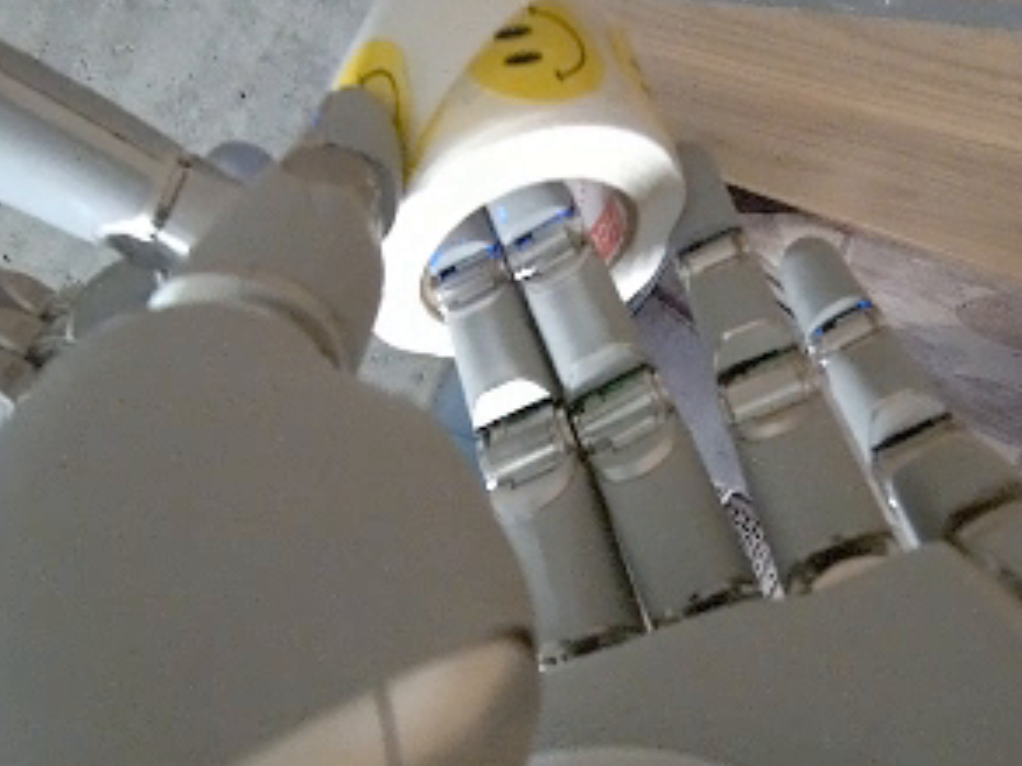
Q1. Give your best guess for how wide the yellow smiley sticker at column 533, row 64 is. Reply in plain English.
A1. 0.018 m

